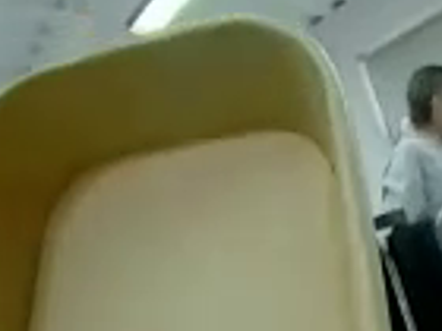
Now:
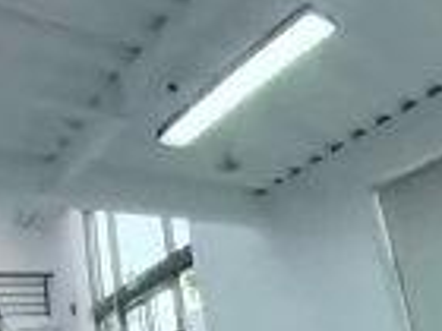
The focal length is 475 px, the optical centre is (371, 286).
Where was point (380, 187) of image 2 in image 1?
[366, 57]
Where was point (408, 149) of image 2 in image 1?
[392, 14]
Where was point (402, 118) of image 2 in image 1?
out of view
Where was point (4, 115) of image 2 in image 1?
out of view
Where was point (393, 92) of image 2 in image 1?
out of view
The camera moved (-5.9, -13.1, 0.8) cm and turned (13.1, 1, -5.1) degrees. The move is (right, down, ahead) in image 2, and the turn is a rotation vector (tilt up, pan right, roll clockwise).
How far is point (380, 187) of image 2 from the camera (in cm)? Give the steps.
In image 1: (366, 57)
Lens distortion: too large to triangulate
Estimated depth ≈ 422.9 cm
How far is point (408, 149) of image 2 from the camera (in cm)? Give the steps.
In image 1: (392, 14)
Lens distortion: too large to triangulate
Estimated depth ≈ 394.7 cm
